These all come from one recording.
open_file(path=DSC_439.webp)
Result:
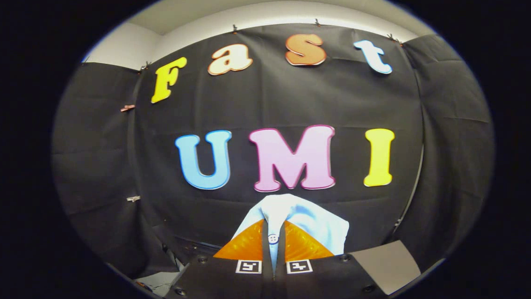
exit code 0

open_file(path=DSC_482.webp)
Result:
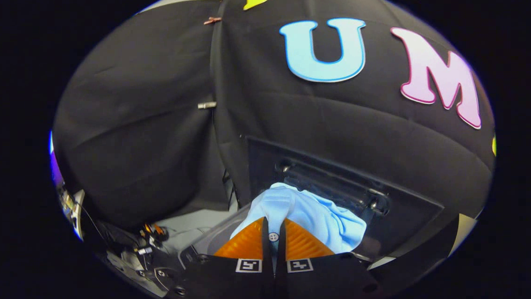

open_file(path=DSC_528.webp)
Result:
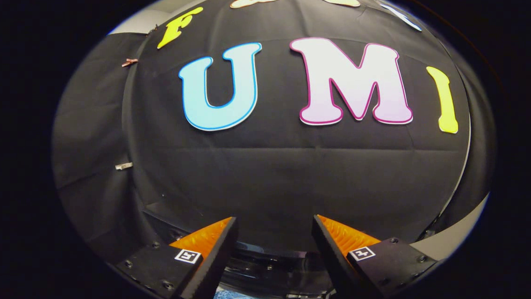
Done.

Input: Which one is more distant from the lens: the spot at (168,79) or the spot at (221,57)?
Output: spot at (168,79)
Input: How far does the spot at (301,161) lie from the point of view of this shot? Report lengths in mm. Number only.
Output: 411
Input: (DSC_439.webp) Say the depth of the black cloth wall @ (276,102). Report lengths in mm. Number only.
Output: 616
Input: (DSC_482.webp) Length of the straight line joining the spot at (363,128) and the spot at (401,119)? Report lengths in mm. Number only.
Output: 138
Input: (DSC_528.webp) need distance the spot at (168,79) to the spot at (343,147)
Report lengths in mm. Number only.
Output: 702
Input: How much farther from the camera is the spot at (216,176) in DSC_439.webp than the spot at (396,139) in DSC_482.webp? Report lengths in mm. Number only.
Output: 338
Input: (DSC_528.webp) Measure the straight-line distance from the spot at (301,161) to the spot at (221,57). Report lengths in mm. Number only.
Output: 455
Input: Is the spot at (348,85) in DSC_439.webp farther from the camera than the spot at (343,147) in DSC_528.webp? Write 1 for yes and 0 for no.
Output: 1
